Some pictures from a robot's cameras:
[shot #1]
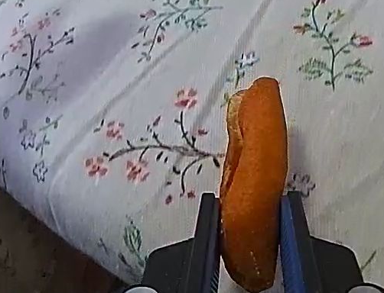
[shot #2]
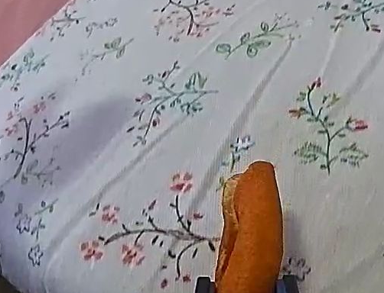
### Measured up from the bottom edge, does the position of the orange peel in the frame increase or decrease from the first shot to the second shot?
Decrease.

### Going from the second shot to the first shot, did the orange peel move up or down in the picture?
Up.

